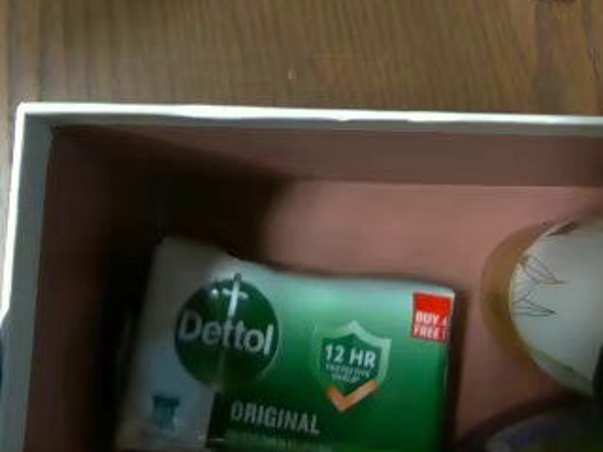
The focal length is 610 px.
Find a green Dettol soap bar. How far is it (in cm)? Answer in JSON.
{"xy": [291, 371], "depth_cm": 16.3}
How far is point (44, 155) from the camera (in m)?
0.117
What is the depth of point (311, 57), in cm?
20.9
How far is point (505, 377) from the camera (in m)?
0.191
